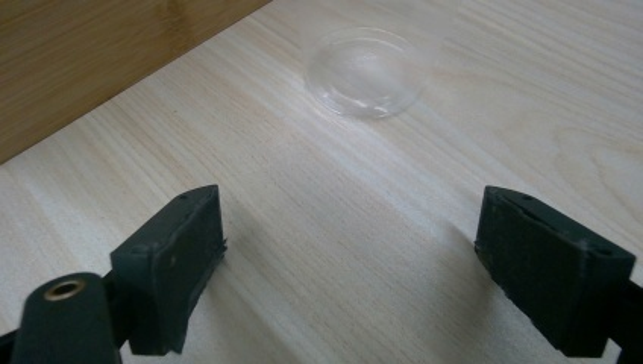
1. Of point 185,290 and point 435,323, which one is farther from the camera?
Point 435,323.
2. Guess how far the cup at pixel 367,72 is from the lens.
Approximately 0.140m.
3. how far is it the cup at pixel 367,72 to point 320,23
Approximately 0.038m.
